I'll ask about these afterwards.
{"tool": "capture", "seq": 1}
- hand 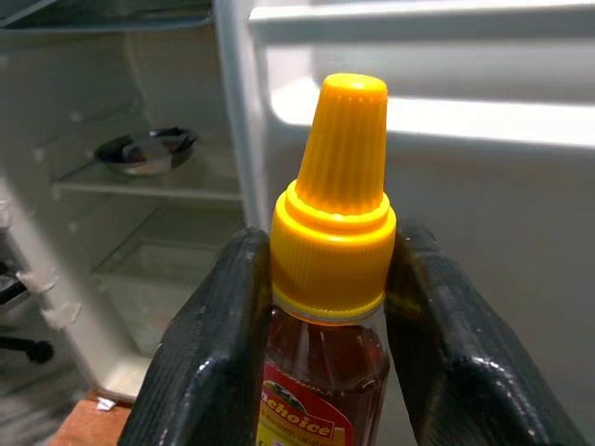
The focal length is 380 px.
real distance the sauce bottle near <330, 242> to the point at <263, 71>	13.4 cm.
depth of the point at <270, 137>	19.7 cm.
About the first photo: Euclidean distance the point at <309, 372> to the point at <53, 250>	64.0 cm.
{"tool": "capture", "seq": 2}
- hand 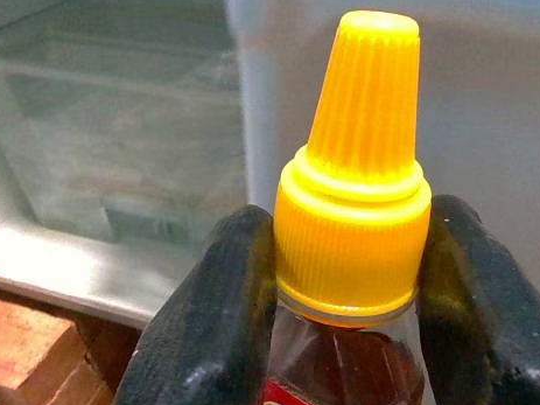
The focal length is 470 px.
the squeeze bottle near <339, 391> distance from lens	8.7 cm.
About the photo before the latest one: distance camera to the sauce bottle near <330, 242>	7.2 cm.
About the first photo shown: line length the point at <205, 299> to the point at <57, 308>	67.9 cm.
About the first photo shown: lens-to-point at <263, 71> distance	18.0 cm.
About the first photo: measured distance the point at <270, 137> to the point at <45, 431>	110.1 cm.
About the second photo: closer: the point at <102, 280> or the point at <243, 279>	The point at <243, 279>.
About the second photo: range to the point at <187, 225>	53.0 cm.
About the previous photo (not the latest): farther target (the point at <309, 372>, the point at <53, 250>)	The point at <53, 250>.
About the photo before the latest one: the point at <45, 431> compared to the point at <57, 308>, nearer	The point at <57, 308>.
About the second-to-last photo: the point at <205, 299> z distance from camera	6.6 cm.
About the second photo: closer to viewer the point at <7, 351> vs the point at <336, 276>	The point at <336, 276>.
